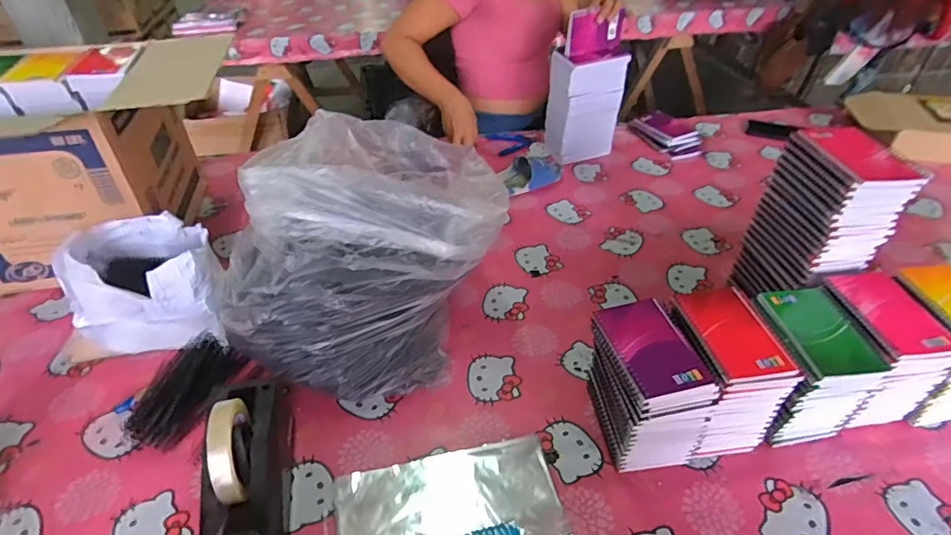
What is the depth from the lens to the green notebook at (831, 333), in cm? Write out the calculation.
Edge pixels: (756, 297), (890, 369)
True size parallel to the image plane ~ 17.5 cm
Size in pixels = sqrt((890 - 756)**2 + (369 - 297)**2) = 152 px
Focal length ~ 520 px
Depth = focal length * true size / size in pixels = 520 * 17.5 / 152 = 59.9 cm
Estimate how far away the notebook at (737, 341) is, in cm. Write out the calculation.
Edge pixels: (676, 295), (799, 372)
True size parallel to the image plane ~ 16.5 cm
Size in pixels = sqrt((799 - 676)**2 + (372 - 295)**2) = 145 px
Depth = focal length * true size / size in pixels = 520 * 16.5 / 145 = 59.2 cm
